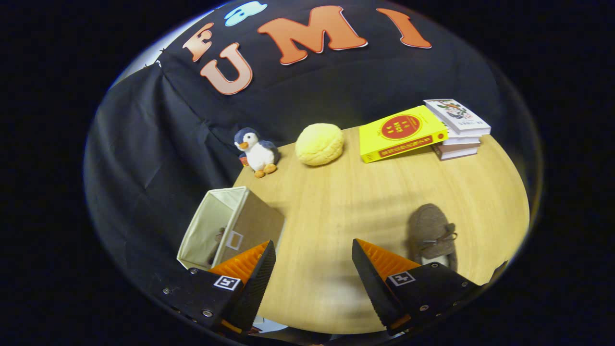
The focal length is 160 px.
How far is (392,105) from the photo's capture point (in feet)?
1.663

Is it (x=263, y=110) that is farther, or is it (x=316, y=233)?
(x=263, y=110)

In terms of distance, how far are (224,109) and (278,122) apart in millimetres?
377

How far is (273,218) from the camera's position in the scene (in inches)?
15.26

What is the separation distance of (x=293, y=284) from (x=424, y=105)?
0.711 meters

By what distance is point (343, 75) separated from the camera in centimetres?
46.9

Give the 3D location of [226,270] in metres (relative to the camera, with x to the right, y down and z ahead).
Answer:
(-0.060, 0.073, 0.080)

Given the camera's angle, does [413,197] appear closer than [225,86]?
Yes

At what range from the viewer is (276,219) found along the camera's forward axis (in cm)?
39.6

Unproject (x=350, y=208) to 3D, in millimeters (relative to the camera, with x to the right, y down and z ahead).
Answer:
(94, 83, 379)

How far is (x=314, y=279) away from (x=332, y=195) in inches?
10.15

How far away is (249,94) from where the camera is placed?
63.3cm

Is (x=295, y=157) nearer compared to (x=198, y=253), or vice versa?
(x=198, y=253)

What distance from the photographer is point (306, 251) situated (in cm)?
34.2

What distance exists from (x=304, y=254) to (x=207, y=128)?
103.3 cm

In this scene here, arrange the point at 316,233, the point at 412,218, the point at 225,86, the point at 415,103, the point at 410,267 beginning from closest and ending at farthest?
the point at 410,267
the point at 412,218
the point at 316,233
the point at 415,103
the point at 225,86

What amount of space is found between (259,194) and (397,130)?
533mm

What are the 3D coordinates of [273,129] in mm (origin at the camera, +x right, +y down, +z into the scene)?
(-209, -306, 798)

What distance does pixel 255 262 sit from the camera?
3.87 inches

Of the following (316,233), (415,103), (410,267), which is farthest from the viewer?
(415,103)

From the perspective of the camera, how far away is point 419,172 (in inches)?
13.81

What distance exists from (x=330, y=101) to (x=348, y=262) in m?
0.646

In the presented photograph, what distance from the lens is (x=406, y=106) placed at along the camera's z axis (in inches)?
19.31
